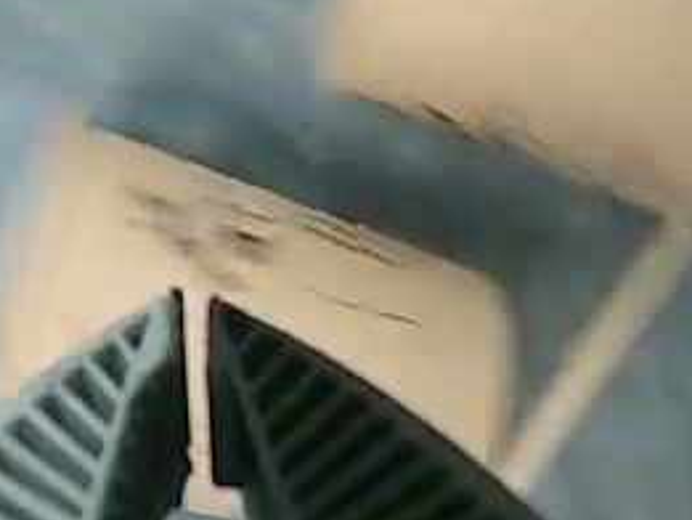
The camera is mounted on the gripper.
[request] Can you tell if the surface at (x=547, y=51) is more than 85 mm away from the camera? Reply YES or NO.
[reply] YES.
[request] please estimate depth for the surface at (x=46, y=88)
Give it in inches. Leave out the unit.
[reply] 10.1
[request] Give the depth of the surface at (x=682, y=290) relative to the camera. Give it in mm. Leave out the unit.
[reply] 264
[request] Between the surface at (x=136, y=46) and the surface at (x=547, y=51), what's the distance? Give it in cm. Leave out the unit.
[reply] 9.9
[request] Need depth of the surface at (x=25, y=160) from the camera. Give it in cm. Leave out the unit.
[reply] 25.6
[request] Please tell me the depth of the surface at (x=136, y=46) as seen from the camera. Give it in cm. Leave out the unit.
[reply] 25.6
